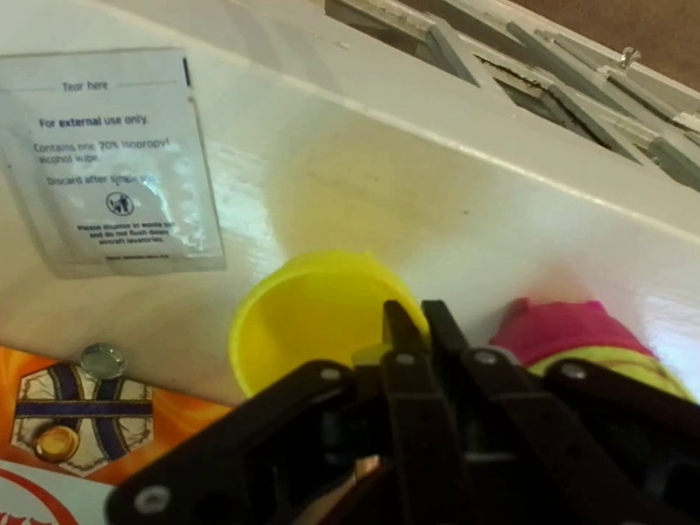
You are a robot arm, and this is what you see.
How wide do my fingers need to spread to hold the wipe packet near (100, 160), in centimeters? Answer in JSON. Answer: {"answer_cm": 7}
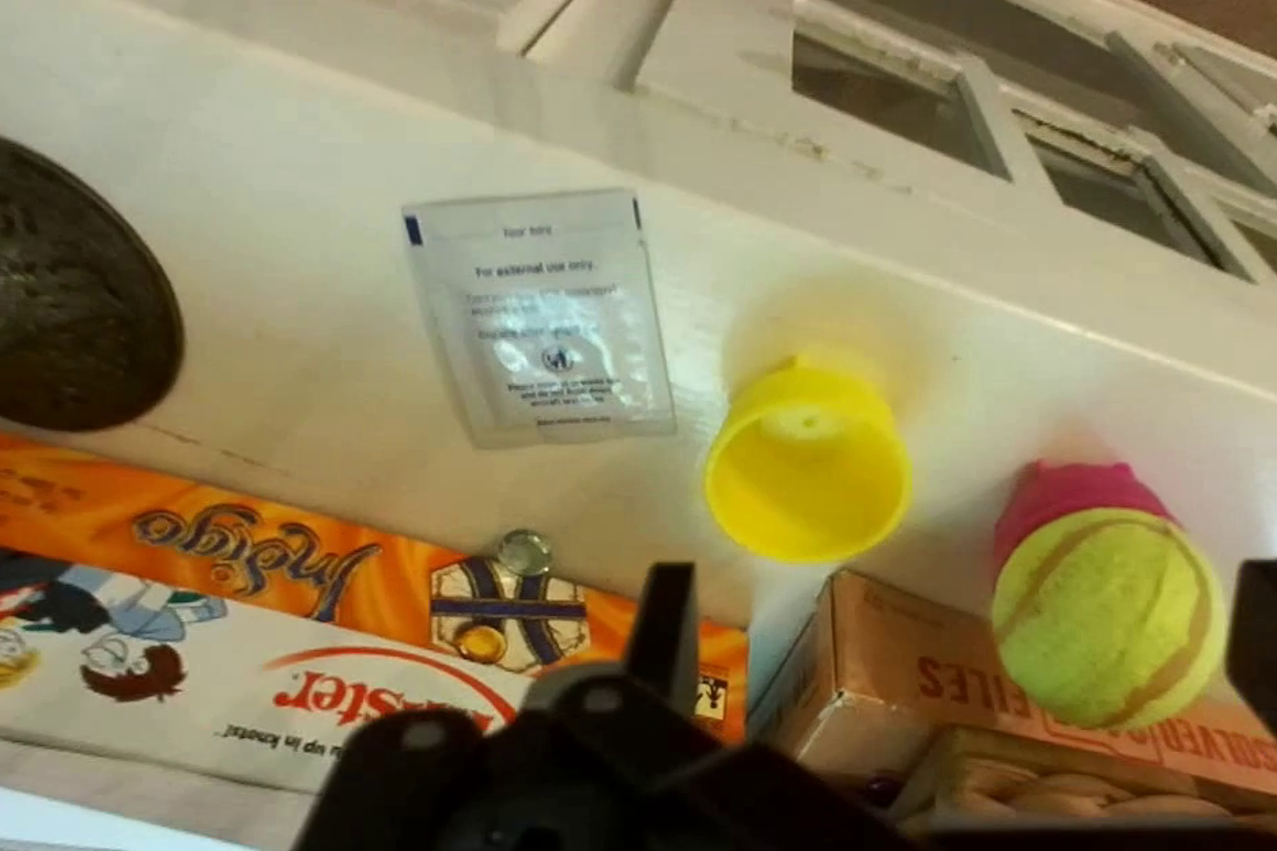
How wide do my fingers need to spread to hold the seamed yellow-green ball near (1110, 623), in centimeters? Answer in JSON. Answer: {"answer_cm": 6}
